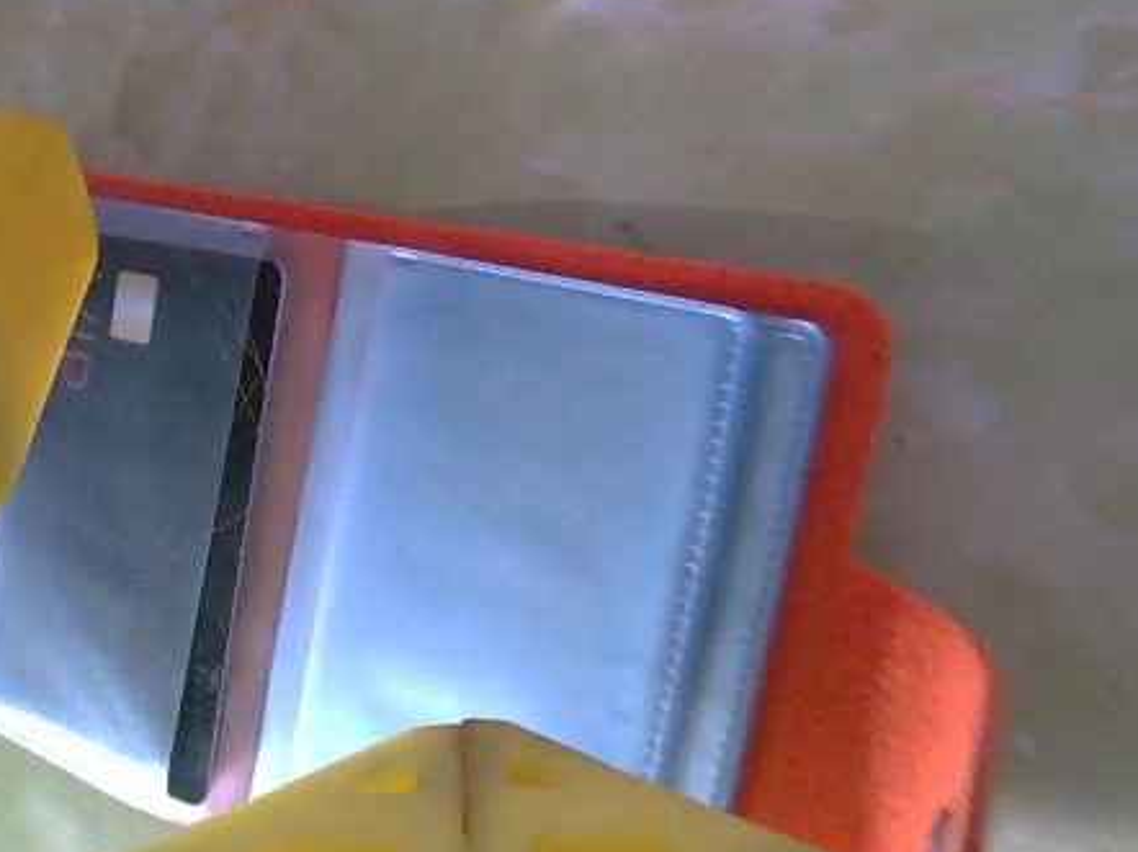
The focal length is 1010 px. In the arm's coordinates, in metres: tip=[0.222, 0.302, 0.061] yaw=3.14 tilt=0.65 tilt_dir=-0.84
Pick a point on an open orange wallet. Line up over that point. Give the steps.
Open orange wallet: pixel (817, 691)
Where the gripper would land: (612, 665)
Gap right in the image: about 0.025 m
Gap up in the image: about -0.003 m
Image right, in the arm's axes = (cos(yaw), sin(yaw)) = (cos(3.14), sin(3.14)) = (-1.000, 0.002)
Image up, in the arm's axes = (-sin(yaw), cos(yaw)) = (-0.002, -1.000)
Move = gap right * image right + gap up * image up = 0.025 * (-1.000, 0.002) + (-0.003) * (-0.002, -1.000) = (-0.025, 0.003) m
Target = tip + move = (0.222, 0.302) + (-0.025, 0.003) = (0.197, 0.305) m
Distance to move = sqrt((-0.025)^2 + 0.003^2) = 0.025 m
Already lined up (within 0.02 m)? 0.025 >= 0.02, so no
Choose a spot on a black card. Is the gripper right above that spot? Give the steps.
Black card: pixel (142, 539)
Where the gripper would land: (612, 665)
Gap right in the image: about -0.075 m
Gap up in the image: about 0.015 m
Image right, in the arm's axes = (cos(yaw), sin(yaw)) = (cos(3.14), sin(3.14)) = (-1.000, 0.002)
Image up, in the arm's axes = (-sin(yaw), cos(yaw)) = (-0.002, -1.000)
Move = gap right * image right + gap up * image up = -0.075 * (-1.000, 0.002) + 0.015 * (-0.002, -1.000) = (0.075, -0.015) m
Target = tip + move = (0.222, 0.302) + (0.075, -0.015) = (0.297, 0.287) m
Distance to move = sqrt(0.075^2 + (-0.015)^2) = 0.076 m
Lined up (within 0.02 m)? 0.076 >= 0.02, so no
